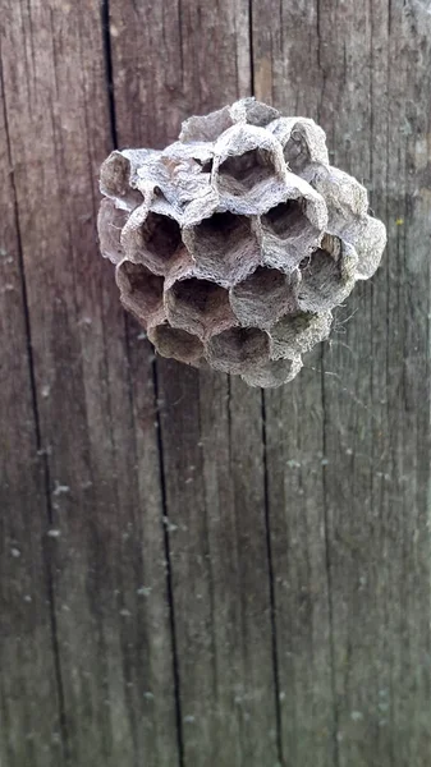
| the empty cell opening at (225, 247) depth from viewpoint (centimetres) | 9.9 |
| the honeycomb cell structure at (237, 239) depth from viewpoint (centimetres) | 9.8 |
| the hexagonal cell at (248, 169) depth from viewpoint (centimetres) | 9.7 |
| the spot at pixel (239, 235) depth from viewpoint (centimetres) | 9.8 |
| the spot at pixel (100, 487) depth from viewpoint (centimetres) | 12.0 |
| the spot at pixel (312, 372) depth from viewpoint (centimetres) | 11.6 |
